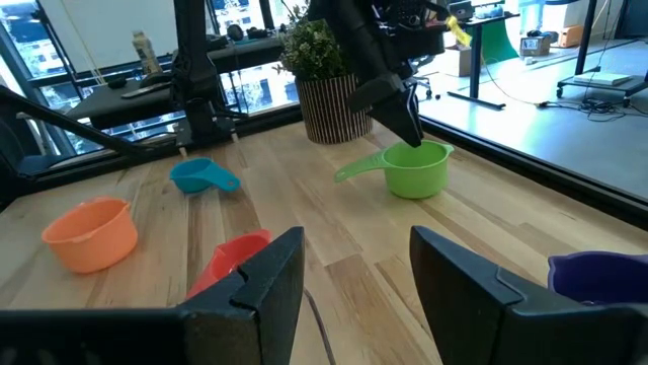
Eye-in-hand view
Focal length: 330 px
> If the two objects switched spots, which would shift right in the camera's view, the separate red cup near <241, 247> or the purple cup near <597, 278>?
The separate red cup.
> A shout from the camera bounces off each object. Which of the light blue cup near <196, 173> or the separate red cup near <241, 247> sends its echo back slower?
The light blue cup.
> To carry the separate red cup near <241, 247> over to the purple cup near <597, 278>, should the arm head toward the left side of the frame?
No.
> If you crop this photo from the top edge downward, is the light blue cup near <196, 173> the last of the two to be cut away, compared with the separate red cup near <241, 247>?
No.
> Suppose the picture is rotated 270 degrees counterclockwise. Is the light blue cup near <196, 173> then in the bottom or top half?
Top.
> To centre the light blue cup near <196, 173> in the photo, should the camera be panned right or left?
Left.
